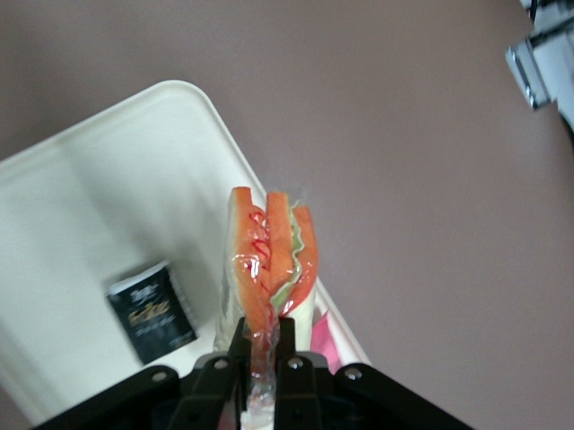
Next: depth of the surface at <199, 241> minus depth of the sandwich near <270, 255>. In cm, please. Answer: 16.7
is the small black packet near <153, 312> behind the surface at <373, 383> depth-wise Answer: Yes.
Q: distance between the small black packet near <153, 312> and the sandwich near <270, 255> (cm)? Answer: 18.1
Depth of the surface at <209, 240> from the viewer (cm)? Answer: 33.0
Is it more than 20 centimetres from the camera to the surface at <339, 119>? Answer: Yes.
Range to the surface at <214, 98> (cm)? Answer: 33.1
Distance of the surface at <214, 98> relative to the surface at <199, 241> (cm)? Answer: 13.7
